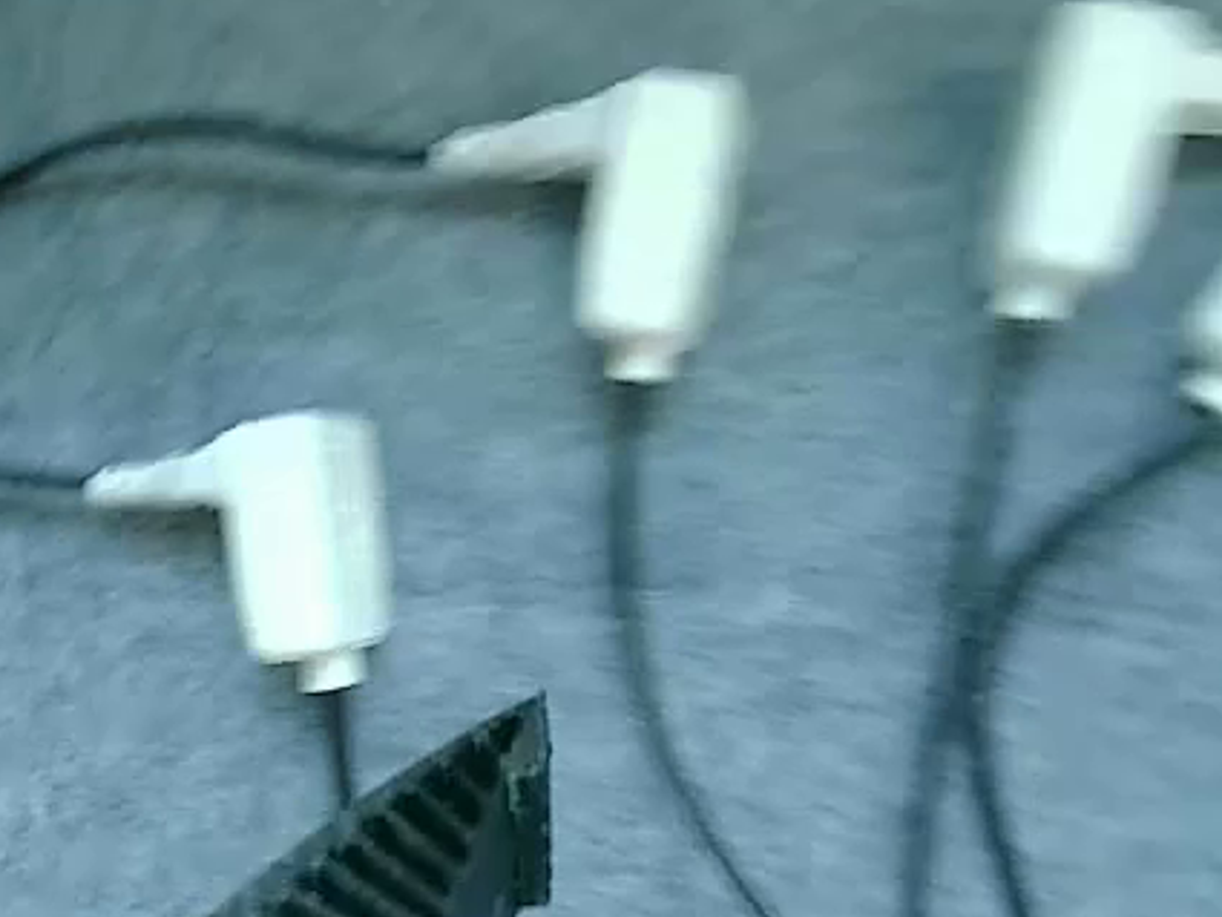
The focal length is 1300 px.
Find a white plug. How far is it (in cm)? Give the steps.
Pixel: (291, 484)
Endpoints: (227, 433), (256, 655)
Size in pixels = √((256 − 227)² + (655 − 433)²) = 224 px
Real size ≈ 4.6 cm
Depth = focal length × real size / size in pixels = 1300 × 4.6 / 224 = 26.7 cm
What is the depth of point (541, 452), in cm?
28.0
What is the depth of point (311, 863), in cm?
10.1
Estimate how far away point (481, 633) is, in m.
0.282
